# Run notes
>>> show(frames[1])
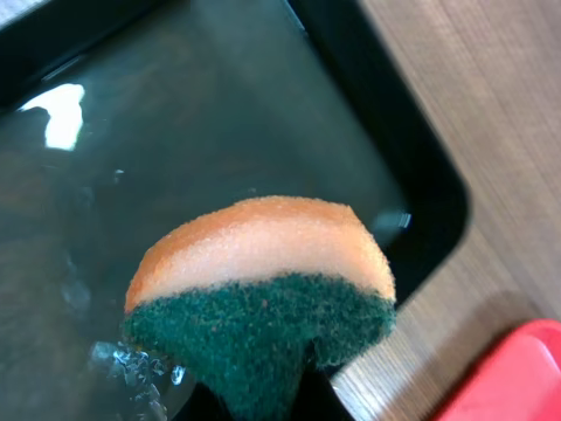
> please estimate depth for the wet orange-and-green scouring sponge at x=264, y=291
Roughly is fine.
6 cm
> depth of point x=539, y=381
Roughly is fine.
28 cm
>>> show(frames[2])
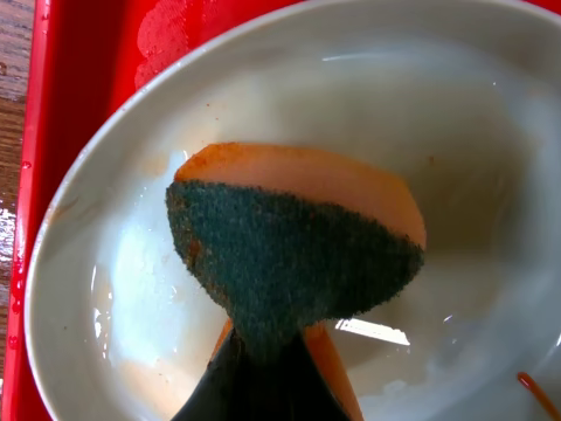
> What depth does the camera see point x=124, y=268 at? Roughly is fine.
11 cm
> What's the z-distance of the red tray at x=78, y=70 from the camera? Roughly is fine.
9 cm
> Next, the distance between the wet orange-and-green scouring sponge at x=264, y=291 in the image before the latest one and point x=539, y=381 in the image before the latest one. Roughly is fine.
31 cm
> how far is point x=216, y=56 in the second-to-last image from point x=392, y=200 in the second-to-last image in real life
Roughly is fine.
13 cm
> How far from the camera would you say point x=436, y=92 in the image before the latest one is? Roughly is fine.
24 cm
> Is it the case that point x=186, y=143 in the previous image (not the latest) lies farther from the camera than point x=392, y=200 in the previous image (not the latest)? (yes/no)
No
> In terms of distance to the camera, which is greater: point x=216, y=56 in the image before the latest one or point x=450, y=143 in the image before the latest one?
Point x=450, y=143 in the image before the latest one
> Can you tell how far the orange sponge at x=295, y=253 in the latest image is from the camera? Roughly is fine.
7 cm
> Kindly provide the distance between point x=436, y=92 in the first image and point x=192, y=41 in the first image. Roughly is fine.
15 cm
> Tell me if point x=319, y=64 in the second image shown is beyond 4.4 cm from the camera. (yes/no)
Yes
